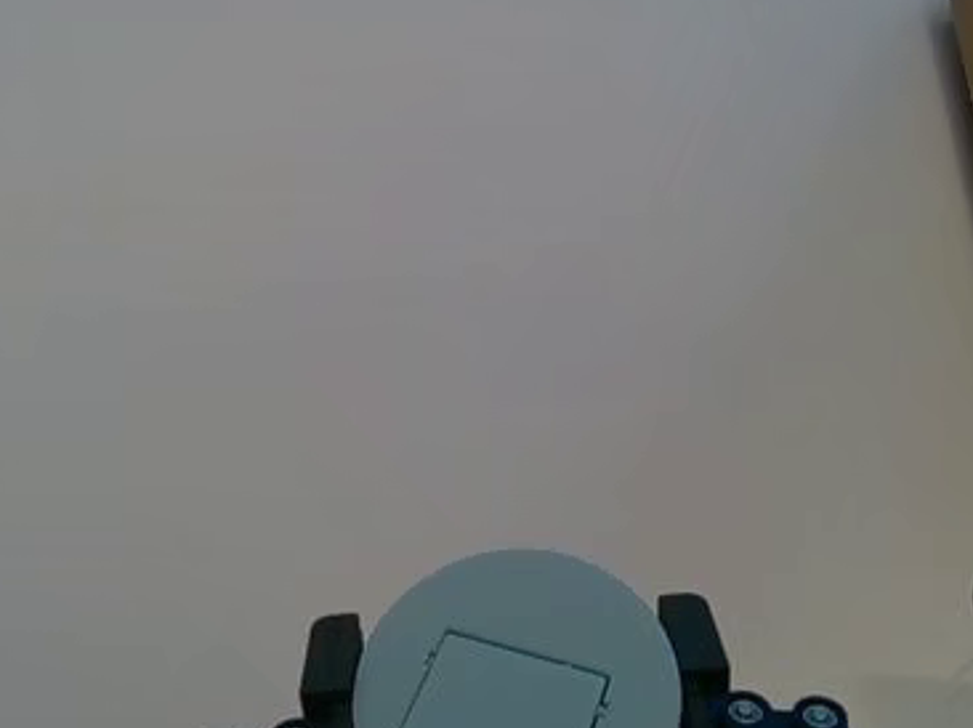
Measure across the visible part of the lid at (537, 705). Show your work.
Physical size ≈ 5.4 cm
Opposite edges: (353, 720), (679, 695)
Size in pixels = √((679 − 353)² + (720 − 695)²) = 327 px
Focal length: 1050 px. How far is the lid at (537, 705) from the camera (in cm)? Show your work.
Depth = focal length × physical size / size in pixels = 1050 × 5.4 / 327 = 17.3 cm
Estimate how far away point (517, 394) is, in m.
0.542
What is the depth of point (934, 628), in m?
0.768
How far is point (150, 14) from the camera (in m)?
0.443
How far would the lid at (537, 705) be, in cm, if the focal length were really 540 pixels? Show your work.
Depth = focal length × physical size / size in pixels = 540 × 5.4 / 327 = 8.9 cm
